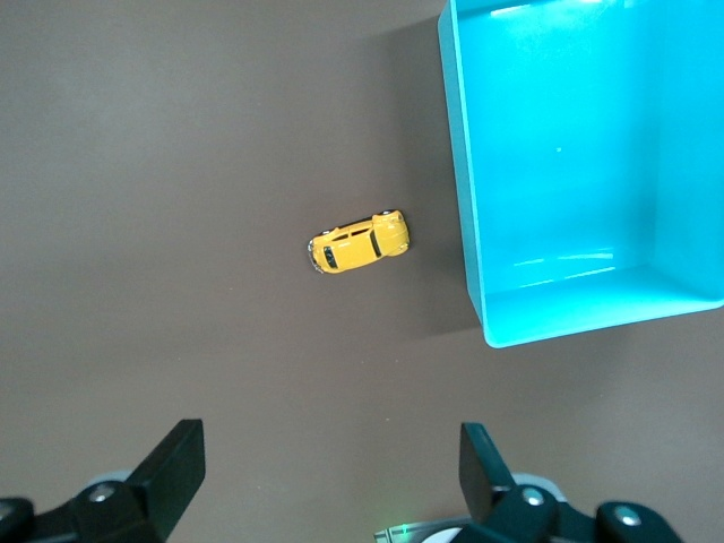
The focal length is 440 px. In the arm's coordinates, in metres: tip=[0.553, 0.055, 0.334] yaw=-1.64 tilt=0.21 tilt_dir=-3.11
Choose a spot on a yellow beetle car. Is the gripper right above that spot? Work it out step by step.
Yellow beetle car: at (358, 243)
Going straight down, the gripper lands at: (344, 233)
Offset right in the image ≈ 0.014 m
Offset up in the image ≈ -0.008 m
Image right, in the arm's axes = (cos(yaw), sin(yaw)) = (cos(-1.64), sin(-1.64)) = (-0.069, -0.998)
Image up, in the arm's axes = (-sin(yaw), cos(yaw)) = (0.998, -0.069)
Move = offset right × image right + offset up × image up = 0.014 × (-0.069, -0.998) + (-0.008) × (0.998, -0.069) = (-0.009, -0.013) m
Target = tip + move = (0.553, 0.055) + (-0.009, -0.013) = (0.544, 0.042) m
Distance to move = √((-0.009)² + (-0.013)²) = 0.016 m
Lined up (within 0.02 m)? 0.016 < 0.02, so yes
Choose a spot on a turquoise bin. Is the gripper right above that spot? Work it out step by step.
Turquoise bin: at (586, 102)
Going straight down, the gripper lands at: (344, 233)
Offset right in the image ≈ 0.251 m
Offset up in the image ≈ 0.130 m
Image right, in the arm's axes = (cos(yaw), sin(yaw)) = (cos(-1.64), sin(-1.64)) = (-0.069, -0.998)
Image up, in the arm's axes = (-sin(yaw), cos(yaw)) = (0.998, -0.069)
Move = offset right × image right + offset up × image up = 0.251 × (-0.069, -0.998) + 0.130 × (0.998, -0.069) = (0.112, -0.259) m
Target = tip + move = (0.553, 0.055) + (0.112, -0.259) = (0.665, -0.204) m
Distance to move = √(0.112² + (-0.259)²) = 0.282 m
Lined up (within 0.02 m)? 0.282 ≥ 0.02, so no
